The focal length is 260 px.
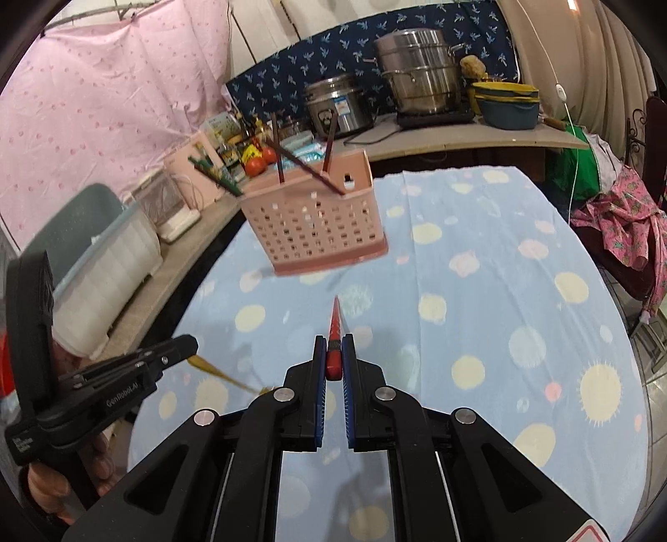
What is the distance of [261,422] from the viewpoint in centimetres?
6.2

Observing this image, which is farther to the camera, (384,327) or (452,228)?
(452,228)

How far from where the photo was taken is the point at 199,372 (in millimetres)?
320

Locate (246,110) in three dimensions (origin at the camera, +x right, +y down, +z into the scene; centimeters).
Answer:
(-49.4, -94.2, 114.5)

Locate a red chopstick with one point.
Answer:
(334, 329)

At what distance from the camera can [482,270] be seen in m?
0.288

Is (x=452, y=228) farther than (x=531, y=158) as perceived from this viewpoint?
No

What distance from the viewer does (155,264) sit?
0.544 metres

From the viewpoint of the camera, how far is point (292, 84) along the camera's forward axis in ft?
3.288

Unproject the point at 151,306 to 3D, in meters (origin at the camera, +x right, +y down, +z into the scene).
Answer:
(-0.366, 0.053, 0.421)

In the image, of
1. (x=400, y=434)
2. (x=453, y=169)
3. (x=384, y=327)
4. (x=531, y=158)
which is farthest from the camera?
(x=531, y=158)

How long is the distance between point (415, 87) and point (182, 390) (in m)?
0.983

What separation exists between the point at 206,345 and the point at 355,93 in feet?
3.196

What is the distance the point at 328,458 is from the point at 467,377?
0.493ft

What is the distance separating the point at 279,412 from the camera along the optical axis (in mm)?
68

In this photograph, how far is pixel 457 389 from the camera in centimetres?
20.5

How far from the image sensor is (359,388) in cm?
8.0

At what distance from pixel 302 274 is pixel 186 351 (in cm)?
24.2
